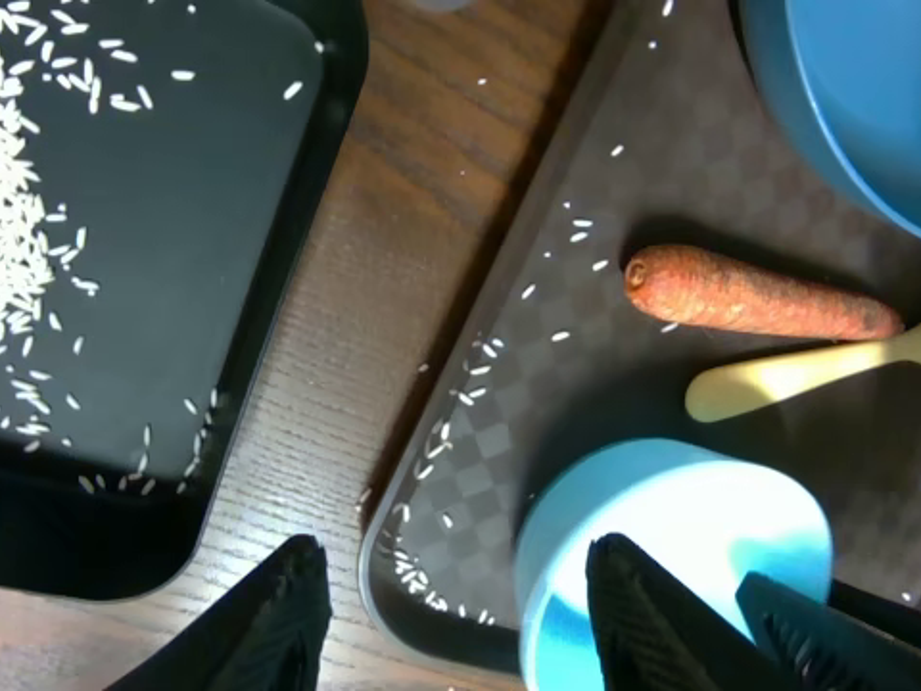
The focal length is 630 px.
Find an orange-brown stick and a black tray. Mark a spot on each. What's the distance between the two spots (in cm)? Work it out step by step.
Orange-brown stick: at (691, 286), depth ≈ 20.4 cm
Black tray: at (918, 448), depth ≈ 28.3 cm
Offset across the image ≈ 15.0 cm
Depth offset = 28.3 - 20.4 = 7.9 cm
Distance = √(offset across the image² + depth offset²) = √(15.0² + 7.9²) = 17.0 cm
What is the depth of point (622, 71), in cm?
20.7
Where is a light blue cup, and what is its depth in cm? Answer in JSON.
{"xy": [718, 515], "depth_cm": 23.2}
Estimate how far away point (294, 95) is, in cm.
18.8
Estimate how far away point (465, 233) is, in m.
0.213
